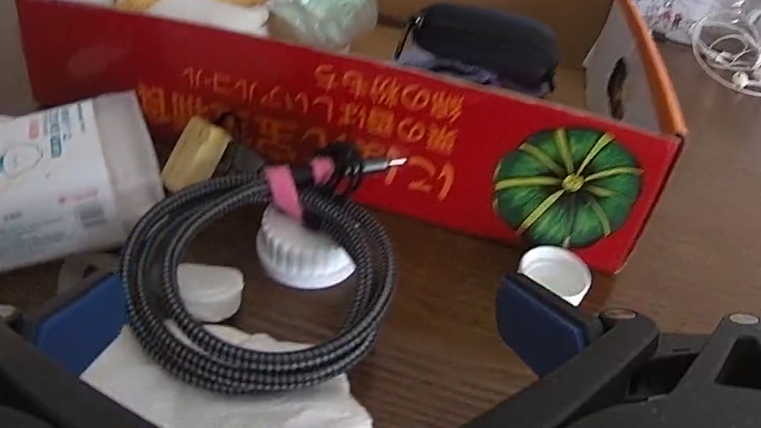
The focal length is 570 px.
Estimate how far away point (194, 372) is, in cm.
15.1
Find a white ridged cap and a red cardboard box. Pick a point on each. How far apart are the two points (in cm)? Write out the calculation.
White ridged cap: at (295, 255), depth: about 20.5 cm
Red cardboard box: at (573, 168), depth: about 20.1 cm
Difference across the image: about 10.9 cm
Depth difference = 20.5 - 20.1 = 0.4 cm
Total distance = sqrt(difference across the image^2 + depth difference^2) = sqrt(10.9^2 + 0.4^2) = 10.9 cm
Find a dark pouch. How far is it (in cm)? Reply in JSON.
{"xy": [517, 47], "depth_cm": 24.2}
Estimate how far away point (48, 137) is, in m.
0.207
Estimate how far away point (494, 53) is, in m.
0.245
